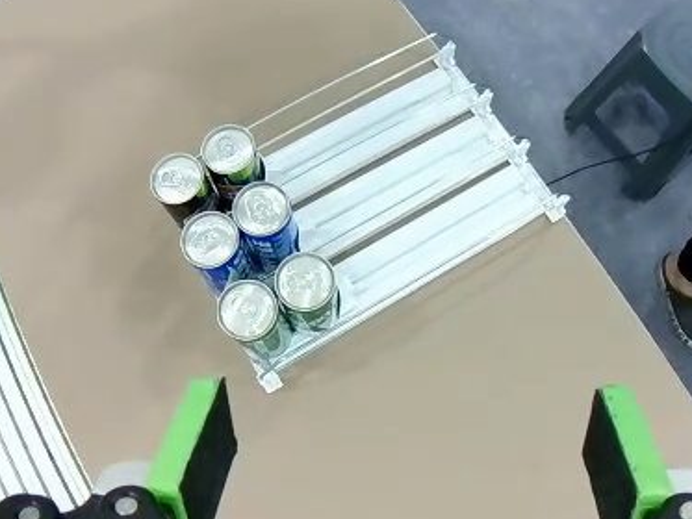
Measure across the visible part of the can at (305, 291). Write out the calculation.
Real size ≈ 5.2 cm
Edge pixels: (277, 291), (338, 291)
Size in the image = 338 - 277 = 61 px
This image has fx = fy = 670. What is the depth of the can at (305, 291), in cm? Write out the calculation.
Depth = focal length × real size / size in the image = 670 × 5.2 / 61 = 57.1 cm
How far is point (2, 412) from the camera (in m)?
0.747
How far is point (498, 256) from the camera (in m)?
0.722
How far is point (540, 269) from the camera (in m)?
0.720
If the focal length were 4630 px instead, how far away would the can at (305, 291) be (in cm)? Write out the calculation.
Depth = focal length × real size / size in the image = 4630 × 5.2 / 61 = 394.7 cm
